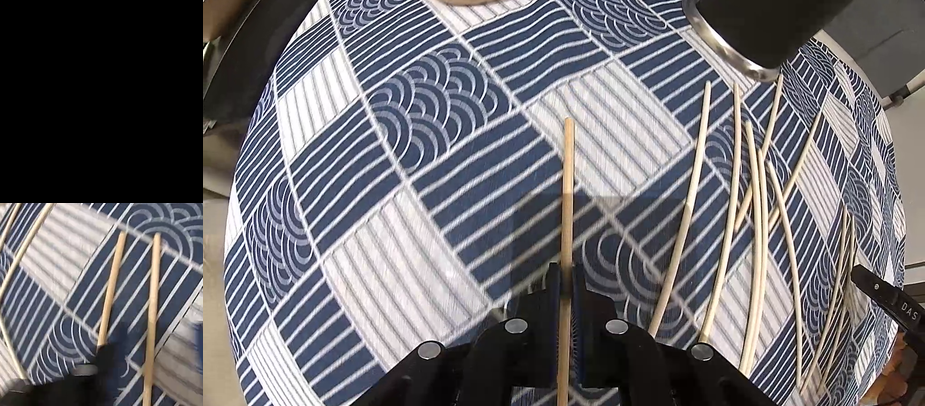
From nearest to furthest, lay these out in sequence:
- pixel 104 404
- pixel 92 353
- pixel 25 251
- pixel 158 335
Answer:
pixel 104 404, pixel 158 335, pixel 92 353, pixel 25 251

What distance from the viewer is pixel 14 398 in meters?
0.077

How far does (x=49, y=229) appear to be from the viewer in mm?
189

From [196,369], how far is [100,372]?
2.54 inches

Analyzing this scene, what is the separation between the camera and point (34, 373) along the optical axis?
0.181 metres

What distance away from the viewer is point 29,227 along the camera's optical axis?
0.670ft

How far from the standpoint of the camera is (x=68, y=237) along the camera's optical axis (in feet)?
0.579

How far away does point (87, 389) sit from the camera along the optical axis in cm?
8.5

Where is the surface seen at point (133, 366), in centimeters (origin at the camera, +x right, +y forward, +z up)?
(1.9, 14.0, -4.0)

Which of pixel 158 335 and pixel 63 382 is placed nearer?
pixel 63 382

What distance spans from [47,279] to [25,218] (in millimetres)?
79

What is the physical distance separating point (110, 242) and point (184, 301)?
0.068 meters

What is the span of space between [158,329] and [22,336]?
122mm

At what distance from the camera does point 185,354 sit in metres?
0.125

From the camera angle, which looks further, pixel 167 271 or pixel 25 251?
pixel 25 251

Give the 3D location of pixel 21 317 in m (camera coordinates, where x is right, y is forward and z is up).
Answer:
(-0.073, 0.193, -0.013)

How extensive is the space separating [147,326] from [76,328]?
5.4 cm

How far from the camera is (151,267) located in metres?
0.140

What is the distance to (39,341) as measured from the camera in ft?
0.591

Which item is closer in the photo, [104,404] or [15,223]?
[104,404]

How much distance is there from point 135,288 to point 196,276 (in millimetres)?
40

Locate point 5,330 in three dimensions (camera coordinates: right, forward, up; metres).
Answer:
(-0.092, 0.196, -0.027)

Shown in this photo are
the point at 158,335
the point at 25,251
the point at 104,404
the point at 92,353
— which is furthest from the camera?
the point at 25,251
